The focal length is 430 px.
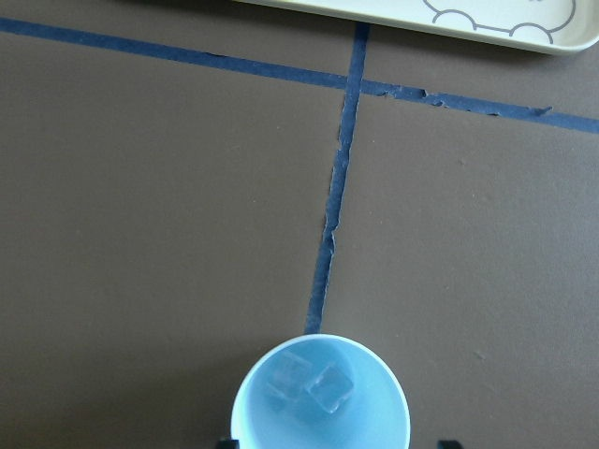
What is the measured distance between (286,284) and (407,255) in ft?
0.26

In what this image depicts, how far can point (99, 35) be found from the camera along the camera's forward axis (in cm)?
29.7

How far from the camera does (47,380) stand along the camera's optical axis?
26.6 centimetres

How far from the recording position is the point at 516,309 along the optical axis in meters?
0.28

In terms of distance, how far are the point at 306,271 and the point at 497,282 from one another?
0.12m

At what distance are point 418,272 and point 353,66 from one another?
14.6cm

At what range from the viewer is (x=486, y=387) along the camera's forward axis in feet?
0.89

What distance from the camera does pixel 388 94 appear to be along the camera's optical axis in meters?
0.29

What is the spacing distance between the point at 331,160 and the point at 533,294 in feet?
0.51

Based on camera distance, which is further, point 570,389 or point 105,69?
point 105,69

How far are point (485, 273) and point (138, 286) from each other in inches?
8.77

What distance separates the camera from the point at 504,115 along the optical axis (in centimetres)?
29.4

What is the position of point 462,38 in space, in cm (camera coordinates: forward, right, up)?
(30.0, 11.3, 12.8)

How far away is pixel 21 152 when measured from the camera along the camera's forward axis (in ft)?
0.94

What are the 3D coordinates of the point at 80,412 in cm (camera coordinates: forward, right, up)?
(26.4, -13.5, -11.6)

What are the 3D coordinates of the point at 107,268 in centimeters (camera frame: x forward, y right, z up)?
(27.6, -12.4, -2.9)

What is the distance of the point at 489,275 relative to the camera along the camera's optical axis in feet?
0.92

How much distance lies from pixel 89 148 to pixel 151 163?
42 mm

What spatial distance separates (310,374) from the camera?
10.21 inches
